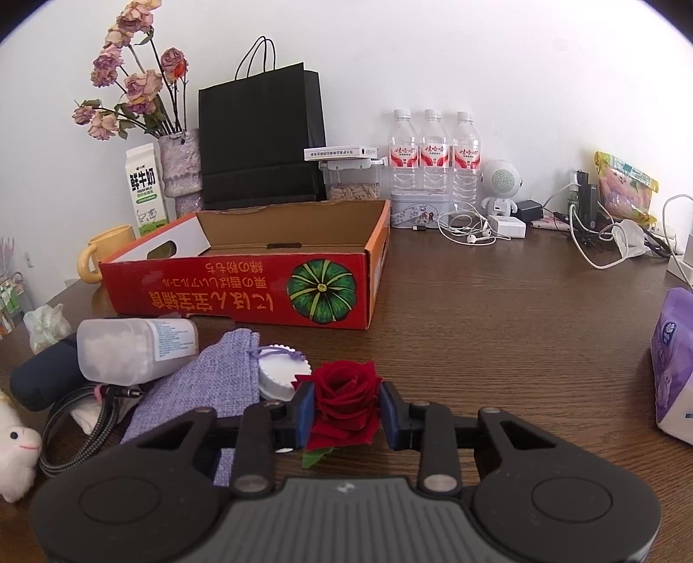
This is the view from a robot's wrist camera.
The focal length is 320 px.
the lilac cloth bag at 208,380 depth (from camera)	18 centimetres
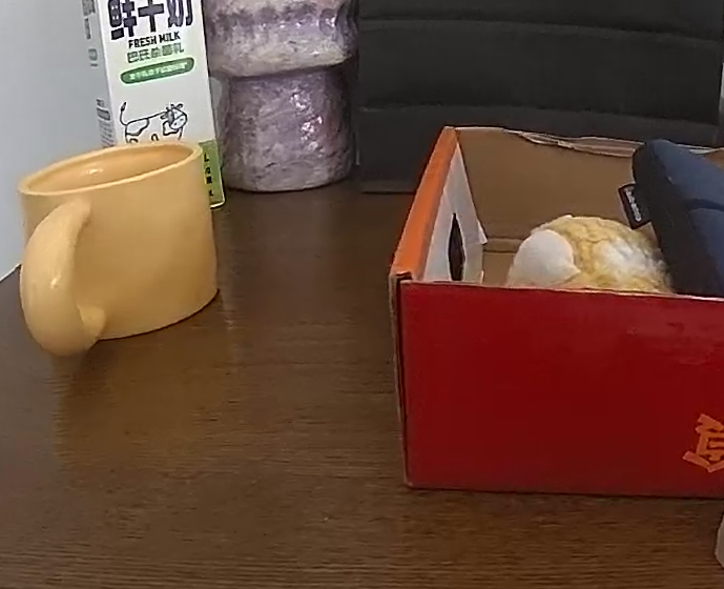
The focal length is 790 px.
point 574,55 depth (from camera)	52 centimetres
